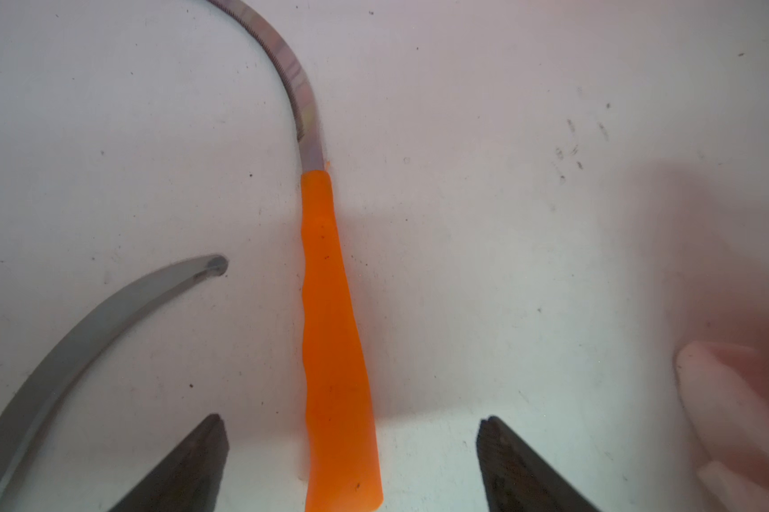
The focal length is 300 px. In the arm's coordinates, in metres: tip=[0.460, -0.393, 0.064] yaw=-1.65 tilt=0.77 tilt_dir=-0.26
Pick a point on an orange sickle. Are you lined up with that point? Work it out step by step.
Orange sickle: pixel (335, 348)
Going straight down, the gripper lands at: (337, 415)
Error right in the image: about -0.001 m
Error up in the image: about 0.025 m
Image right, in the arm's axes = (cos(yaw), sin(yaw)) = (cos(-1.65), sin(-1.65)) = (-0.079, -0.997)
Image up, in the arm's axes = (-sin(yaw), cos(yaw)) = (0.997, -0.079)
Move = error right * image right + error up * image up = -0.001 * (-0.079, -0.997) + 0.025 * (0.997, -0.079) = (0.025, -0.001) m
Target = tip + move = (0.460, -0.393) + (0.025, -0.001) = (0.485, -0.394) m
Length of the move = sqrt(0.025^2 + (-0.001)^2) = 0.025 m
Lined up (within 0.02 m)? 0.025 >= 0.02, so no
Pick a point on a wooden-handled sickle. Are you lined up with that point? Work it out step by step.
Wooden-handled sickle: pixel (81, 348)
Going straight down, the gripper lands at: (337, 415)
Error right in the image: about -0.109 m
Error up in the image: about 0.025 m
Image right, in the arm's axes = (cos(yaw), sin(yaw)) = (cos(-1.65), sin(-1.65)) = (-0.079, -0.997)
Image up, in the arm's axes = (-sin(yaw), cos(yaw)) = (0.997, -0.079)
Move = error right * image right + error up * image up = -0.109 * (-0.079, -0.997) + 0.025 * (0.997, -0.079) = (0.034, 0.107) m
Target = tip + move = (0.460, -0.393) + (0.034, 0.107) = (0.494, -0.286) m
Length of the move = sqrt(0.034^2 + 0.107^2) = 0.112 m
Lined up (within 0.02 m)? 0.112 >= 0.02, so no
